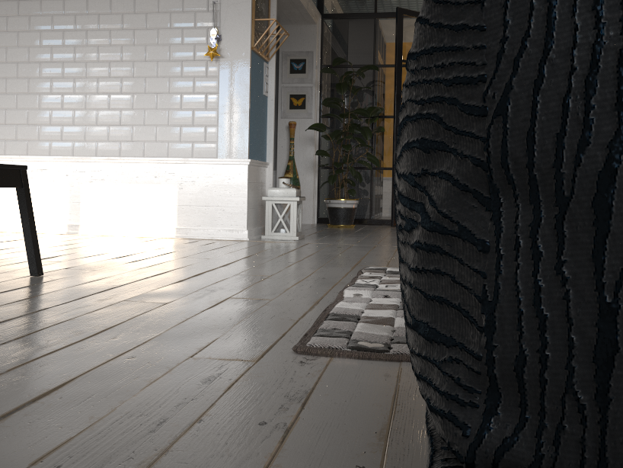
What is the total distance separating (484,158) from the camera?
42 cm

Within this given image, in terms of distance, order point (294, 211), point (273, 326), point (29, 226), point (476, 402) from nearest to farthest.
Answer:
1. point (476, 402)
2. point (273, 326)
3. point (29, 226)
4. point (294, 211)

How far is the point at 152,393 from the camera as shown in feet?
4.17

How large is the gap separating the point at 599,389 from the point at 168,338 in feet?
4.80

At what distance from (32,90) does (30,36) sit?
411 mm

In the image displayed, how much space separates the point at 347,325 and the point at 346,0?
6.35 m

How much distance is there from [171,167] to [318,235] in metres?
1.35

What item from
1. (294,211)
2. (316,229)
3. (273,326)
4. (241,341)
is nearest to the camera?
(241,341)

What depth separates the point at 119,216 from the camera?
5128 mm

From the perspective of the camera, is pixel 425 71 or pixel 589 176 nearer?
pixel 589 176

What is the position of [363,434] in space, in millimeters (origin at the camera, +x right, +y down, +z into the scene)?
(83, 316, 1086)

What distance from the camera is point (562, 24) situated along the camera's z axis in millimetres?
381

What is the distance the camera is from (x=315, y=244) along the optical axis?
15.6ft

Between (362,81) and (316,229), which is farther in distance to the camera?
(362,81)

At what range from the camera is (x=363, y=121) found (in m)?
7.53

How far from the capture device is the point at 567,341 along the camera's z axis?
388mm

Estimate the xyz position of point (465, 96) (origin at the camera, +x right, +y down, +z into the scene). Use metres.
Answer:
(0.10, -0.09, 0.43)

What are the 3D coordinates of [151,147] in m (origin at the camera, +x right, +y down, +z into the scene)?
(-1.19, -0.65, 5.02)

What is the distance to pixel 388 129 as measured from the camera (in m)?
7.49

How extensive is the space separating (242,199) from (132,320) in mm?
3047

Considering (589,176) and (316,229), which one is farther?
(316,229)

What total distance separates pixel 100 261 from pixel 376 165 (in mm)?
4132

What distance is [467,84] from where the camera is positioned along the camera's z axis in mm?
427
